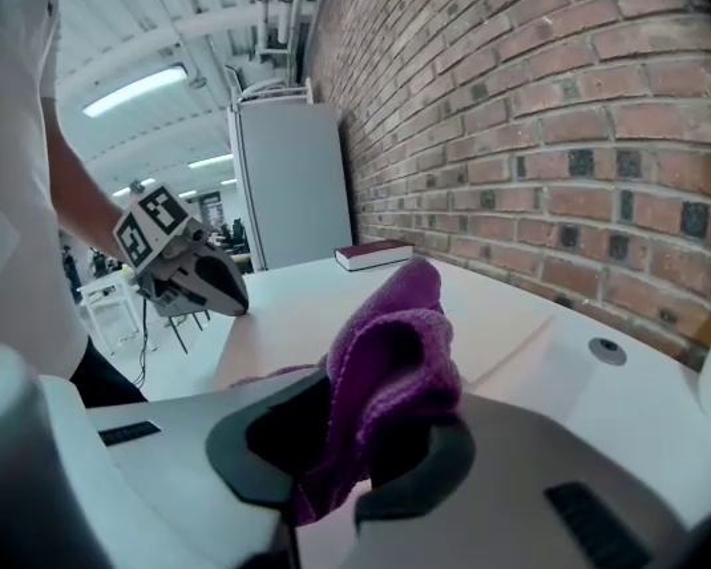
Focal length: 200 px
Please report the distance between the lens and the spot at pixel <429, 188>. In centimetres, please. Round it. 54
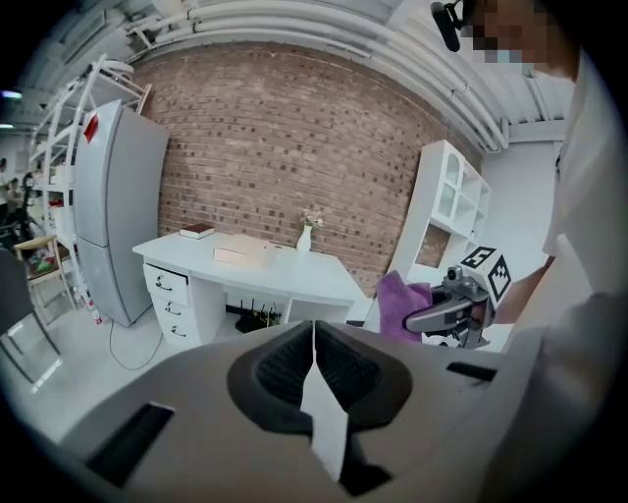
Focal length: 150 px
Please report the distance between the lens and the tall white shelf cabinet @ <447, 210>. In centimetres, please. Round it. 102
